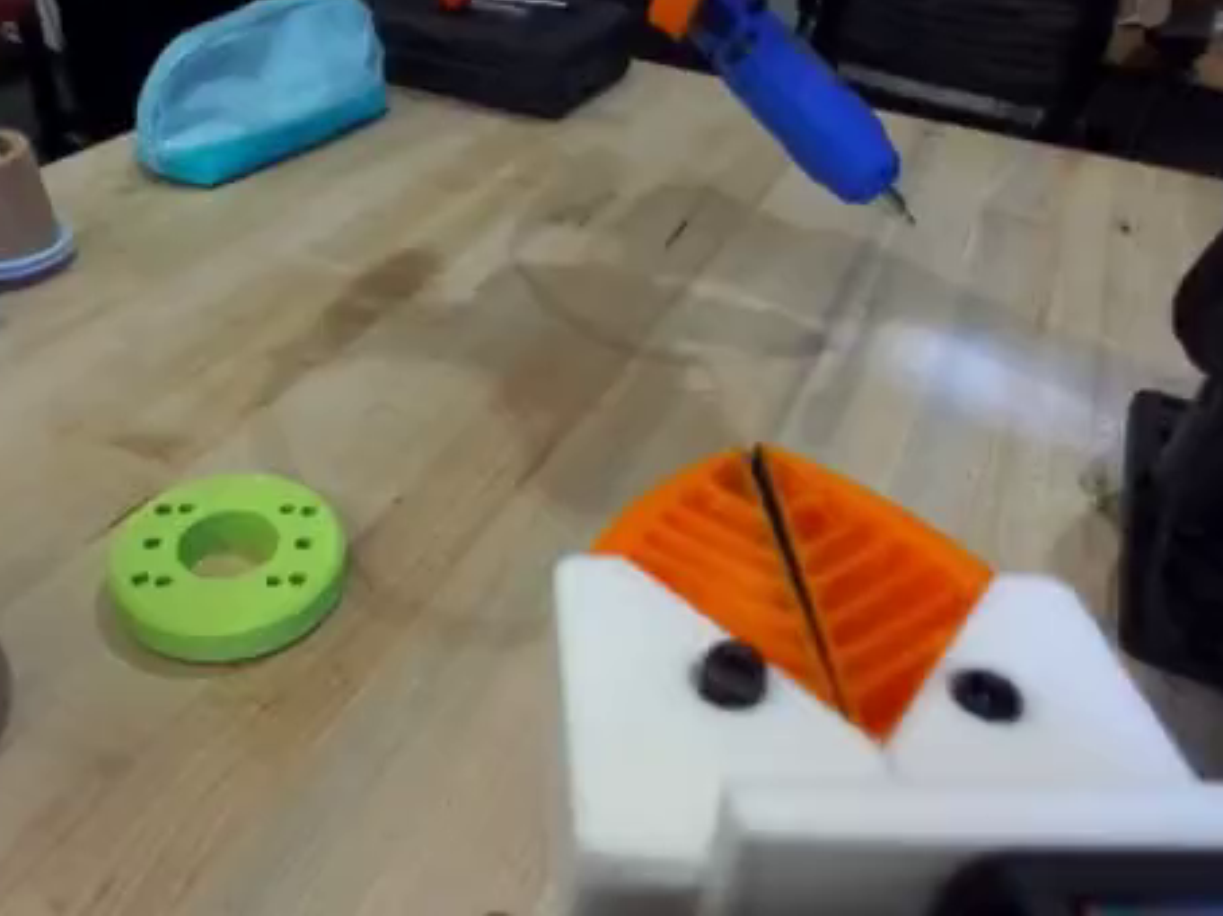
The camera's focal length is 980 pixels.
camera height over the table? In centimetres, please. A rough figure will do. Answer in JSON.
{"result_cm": 29}
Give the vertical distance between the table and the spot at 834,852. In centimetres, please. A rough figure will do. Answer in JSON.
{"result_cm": 23}
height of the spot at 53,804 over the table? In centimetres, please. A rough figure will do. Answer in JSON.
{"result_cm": 0}
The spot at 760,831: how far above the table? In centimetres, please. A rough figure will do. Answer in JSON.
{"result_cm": 23}
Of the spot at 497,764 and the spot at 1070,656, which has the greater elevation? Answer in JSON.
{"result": "spot at 1070,656"}
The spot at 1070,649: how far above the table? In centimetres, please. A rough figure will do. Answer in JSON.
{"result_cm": 22}
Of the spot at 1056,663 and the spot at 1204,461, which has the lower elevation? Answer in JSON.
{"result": "spot at 1204,461"}
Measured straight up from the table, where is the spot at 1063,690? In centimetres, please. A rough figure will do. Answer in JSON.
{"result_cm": 22}
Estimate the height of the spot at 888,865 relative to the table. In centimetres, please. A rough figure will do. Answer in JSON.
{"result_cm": 23}
